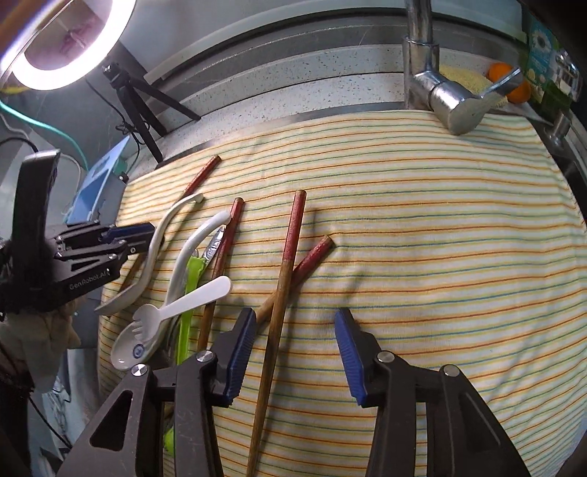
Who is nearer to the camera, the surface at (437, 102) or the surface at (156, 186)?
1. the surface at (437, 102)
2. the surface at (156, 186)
1
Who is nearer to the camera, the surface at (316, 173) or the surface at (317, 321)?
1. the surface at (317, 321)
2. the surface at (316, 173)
1
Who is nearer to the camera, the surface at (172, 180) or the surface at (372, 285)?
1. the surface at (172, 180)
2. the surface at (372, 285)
2
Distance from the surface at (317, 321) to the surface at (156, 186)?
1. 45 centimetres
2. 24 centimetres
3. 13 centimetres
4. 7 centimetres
2
